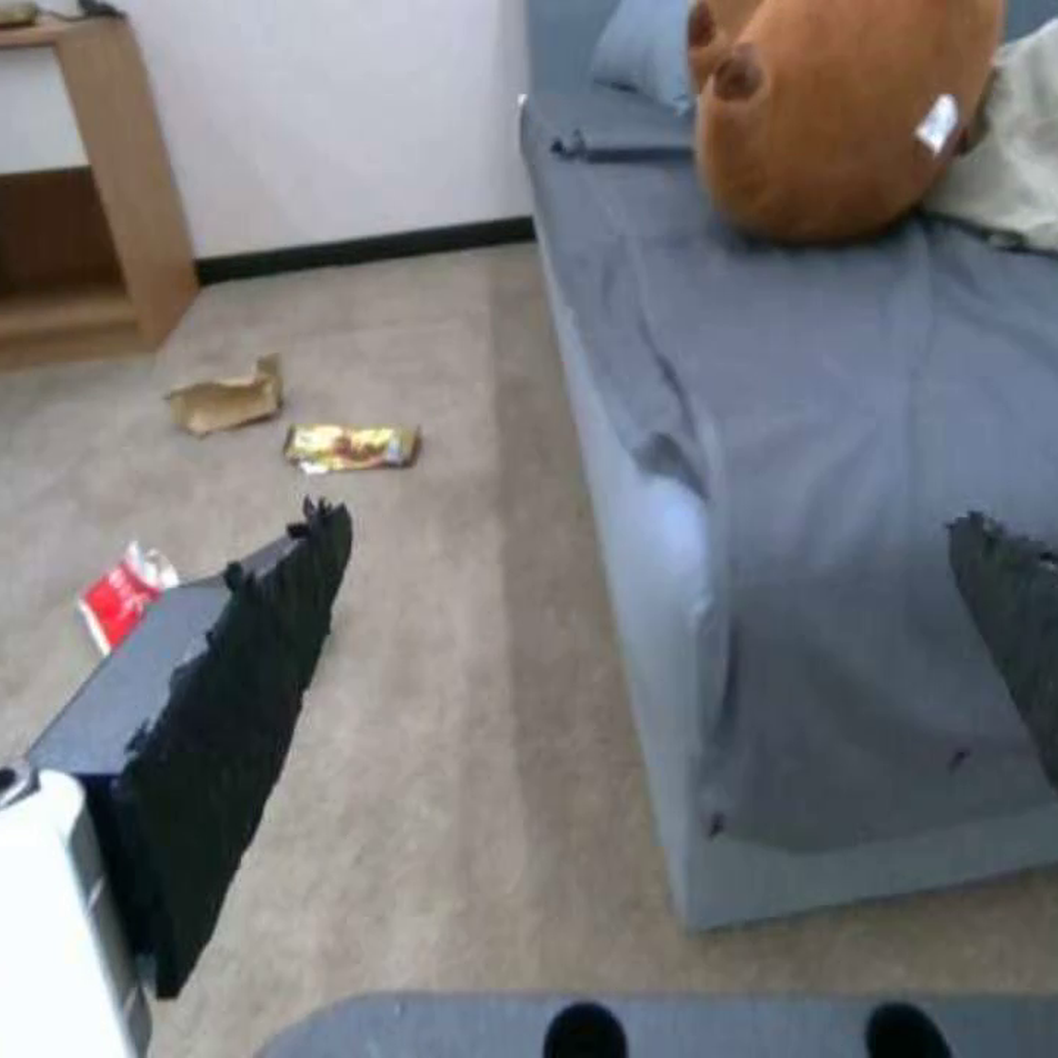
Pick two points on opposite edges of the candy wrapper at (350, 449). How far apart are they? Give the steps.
True size ≈ 20.7 cm
Edge pixels: (284, 449), (418, 449)
Size in pixels = 418 − 284 = 134 px
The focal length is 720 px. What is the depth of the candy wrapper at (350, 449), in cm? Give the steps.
Depth = focal length × true size / size in pixels = 720 × 20.7 / 134 = 111.2 cm
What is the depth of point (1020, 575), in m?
0.105
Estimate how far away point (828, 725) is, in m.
0.397
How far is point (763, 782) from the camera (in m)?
0.403
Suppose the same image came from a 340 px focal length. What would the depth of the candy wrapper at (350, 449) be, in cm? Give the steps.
Depth = focal length × true size / size in pixels = 340 × 20.7 / 134 = 52.5 cm
